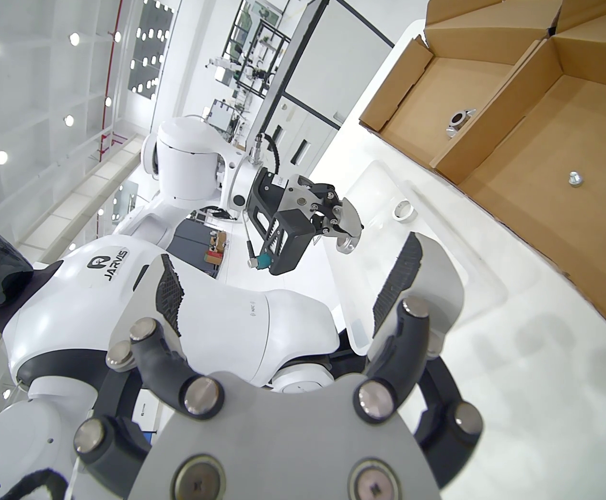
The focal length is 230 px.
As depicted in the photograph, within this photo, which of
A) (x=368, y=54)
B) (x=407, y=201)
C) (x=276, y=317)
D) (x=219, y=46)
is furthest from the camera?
(x=219, y=46)

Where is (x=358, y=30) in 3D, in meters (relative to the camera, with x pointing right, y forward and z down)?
(0.209, 0.805, -0.825)

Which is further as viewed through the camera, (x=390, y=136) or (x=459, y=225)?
(x=390, y=136)

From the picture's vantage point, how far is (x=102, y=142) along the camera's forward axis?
4798 mm

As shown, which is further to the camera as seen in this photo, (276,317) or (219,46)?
(219,46)

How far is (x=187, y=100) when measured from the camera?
5.09 metres

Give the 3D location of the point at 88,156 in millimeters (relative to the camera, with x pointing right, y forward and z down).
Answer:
(-4761, 4552, -2049)

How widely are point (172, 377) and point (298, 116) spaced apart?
107.6cm

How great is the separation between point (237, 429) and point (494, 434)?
13.98 inches

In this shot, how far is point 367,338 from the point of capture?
1.174ft

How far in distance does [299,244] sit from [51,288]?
426 millimetres

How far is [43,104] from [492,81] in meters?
5.90

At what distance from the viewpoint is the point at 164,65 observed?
4570 mm

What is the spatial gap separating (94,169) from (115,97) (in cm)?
169.3

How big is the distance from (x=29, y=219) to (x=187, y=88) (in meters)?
4.19

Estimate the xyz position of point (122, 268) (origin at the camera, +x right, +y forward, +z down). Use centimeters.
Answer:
(-31.4, 37.5, 3.4)

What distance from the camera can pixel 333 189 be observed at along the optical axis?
0.965ft

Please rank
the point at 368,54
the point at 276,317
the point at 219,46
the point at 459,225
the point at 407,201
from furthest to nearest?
the point at 219,46
the point at 368,54
the point at 276,317
the point at 407,201
the point at 459,225

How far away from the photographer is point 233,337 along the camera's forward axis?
1.524 ft

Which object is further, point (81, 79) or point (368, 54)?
point (81, 79)

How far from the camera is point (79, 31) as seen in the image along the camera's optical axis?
10.550 feet

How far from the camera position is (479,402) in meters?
0.28

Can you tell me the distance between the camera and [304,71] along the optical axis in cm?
84.6
